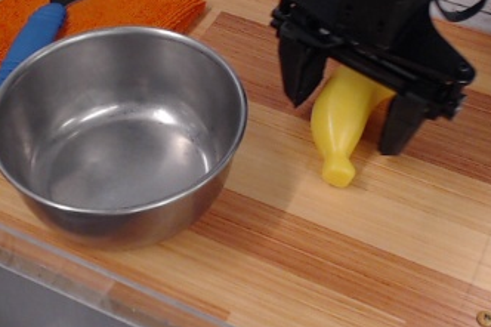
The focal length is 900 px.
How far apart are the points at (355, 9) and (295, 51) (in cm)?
4.8
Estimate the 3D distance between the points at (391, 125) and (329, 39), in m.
0.051
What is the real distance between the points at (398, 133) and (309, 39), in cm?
6.2
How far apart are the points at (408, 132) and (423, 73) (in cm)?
3.1
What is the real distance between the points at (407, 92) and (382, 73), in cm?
1.7
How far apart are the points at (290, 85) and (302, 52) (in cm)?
2.8
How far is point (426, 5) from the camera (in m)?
0.425
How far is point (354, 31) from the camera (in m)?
0.408
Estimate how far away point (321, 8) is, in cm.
42.0
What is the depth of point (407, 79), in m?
0.419
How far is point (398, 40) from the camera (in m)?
0.409
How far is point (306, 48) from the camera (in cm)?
43.3
